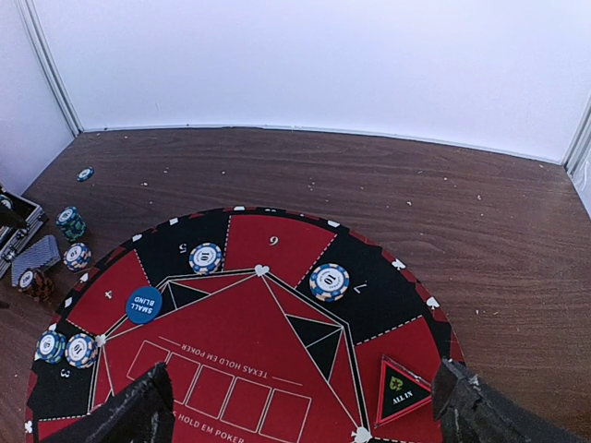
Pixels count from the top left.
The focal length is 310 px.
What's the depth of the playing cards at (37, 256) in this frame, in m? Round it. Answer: I'd estimate 0.36m.
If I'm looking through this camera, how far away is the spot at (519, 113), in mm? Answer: Its depth is about 436mm.
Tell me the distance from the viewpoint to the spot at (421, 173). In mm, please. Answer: Depth: 445mm.
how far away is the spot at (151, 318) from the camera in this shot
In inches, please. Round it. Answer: The spot at (151, 318) sits about 12in away.
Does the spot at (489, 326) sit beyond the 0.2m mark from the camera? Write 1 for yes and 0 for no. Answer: 1
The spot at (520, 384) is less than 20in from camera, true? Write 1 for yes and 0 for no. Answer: 1
